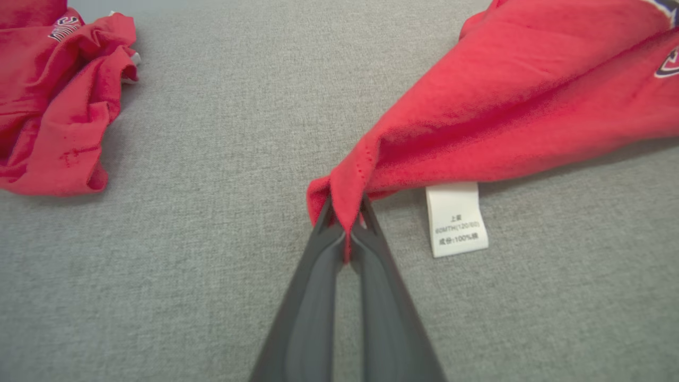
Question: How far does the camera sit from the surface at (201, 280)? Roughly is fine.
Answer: 11 centimetres

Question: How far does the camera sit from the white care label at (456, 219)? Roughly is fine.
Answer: 12 centimetres

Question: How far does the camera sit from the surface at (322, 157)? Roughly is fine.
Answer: 14 centimetres

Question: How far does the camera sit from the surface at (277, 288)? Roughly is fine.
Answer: 11 centimetres

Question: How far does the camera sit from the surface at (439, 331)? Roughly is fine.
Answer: 10 centimetres

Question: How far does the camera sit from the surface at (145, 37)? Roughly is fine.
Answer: 23 centimetres

